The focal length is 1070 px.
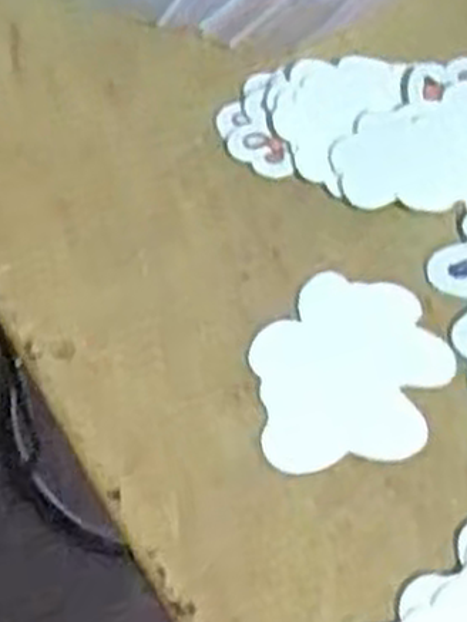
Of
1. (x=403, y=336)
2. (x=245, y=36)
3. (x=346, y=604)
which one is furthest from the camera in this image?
(x=245, y=36)

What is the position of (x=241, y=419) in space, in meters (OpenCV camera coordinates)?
(0.002, 0.029, 0.300)

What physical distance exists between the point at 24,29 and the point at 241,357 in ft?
0.534

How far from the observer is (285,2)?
0.376 metres

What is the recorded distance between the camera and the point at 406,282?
0.322 metres

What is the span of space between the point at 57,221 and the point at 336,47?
113 millimetres

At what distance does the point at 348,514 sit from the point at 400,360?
47 millimetres

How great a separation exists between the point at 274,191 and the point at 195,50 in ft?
0.220

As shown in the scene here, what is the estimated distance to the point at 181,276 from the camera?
0.323 m

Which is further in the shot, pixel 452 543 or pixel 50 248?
pixel 50 248

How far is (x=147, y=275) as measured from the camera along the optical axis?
1.062ft

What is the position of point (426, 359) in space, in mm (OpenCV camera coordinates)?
(55, 13, 309)

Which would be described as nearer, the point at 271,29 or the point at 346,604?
the point at 346,604

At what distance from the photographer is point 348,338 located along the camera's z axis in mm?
312

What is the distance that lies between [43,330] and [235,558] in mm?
85

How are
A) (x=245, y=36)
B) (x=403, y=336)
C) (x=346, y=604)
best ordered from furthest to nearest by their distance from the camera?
(x=245, y=36) > (x=403, y=336) > (x=346, y=604)

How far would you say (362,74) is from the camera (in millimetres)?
357

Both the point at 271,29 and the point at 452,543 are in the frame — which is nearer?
the point at 452,543

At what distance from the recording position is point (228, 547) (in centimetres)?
28.2

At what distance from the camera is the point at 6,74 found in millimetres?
374

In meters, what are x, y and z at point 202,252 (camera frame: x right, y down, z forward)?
(-0.009, -0.018, 0.327)

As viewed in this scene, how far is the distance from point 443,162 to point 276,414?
10.0 centimetres

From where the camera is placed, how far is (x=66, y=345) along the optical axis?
30.9cm
